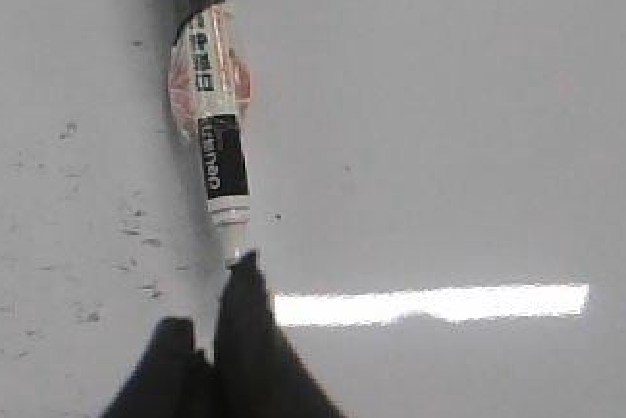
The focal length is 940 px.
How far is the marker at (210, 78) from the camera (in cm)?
34.0
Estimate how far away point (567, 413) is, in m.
0.327
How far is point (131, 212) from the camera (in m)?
0.338
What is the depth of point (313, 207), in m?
0.340
